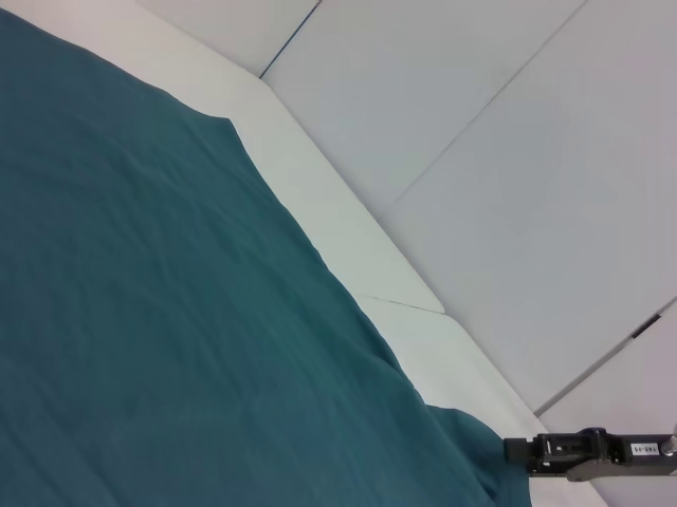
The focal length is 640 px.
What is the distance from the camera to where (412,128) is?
3.289 feet

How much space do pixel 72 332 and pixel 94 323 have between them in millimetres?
19

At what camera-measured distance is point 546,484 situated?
682 mm

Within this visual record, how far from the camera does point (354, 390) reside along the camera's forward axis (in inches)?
20.54

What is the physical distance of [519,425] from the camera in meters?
0.770

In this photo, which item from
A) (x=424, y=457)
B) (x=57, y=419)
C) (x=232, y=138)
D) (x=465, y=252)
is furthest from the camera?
(x=465, y=252)

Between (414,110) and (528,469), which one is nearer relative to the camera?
(528,469)

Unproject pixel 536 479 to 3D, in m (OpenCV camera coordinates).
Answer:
(0.213, 0.229, 0.672)

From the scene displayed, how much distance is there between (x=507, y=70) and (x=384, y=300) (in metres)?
0.406

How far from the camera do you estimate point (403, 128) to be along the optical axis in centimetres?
101.1

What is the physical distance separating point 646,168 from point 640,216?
60 mm

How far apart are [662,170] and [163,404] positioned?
2.281 feet

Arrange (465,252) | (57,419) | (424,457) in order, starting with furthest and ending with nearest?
(465,252)
(424,457)
(57,419)

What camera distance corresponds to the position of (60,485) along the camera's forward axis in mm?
271

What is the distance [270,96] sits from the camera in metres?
1.114

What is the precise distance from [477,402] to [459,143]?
407 mm

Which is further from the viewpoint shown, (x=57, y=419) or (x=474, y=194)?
(x=474, y=194)

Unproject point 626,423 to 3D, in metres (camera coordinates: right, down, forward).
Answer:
(0.356, 0.200, 0.785)

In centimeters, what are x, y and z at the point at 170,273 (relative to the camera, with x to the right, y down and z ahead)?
(-11.4, 1.1, 45.9)

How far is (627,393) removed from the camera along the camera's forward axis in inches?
31.05

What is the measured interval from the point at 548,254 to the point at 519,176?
0.382ft

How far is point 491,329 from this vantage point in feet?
2.935

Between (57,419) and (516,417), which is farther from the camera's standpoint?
(516,417)
